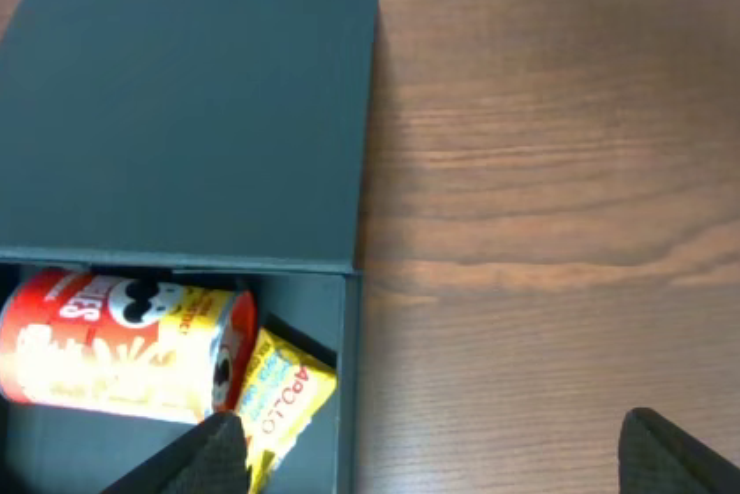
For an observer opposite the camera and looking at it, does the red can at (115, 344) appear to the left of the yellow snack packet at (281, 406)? no
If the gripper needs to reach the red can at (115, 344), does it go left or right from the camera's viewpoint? left
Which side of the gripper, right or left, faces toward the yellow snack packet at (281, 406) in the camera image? left
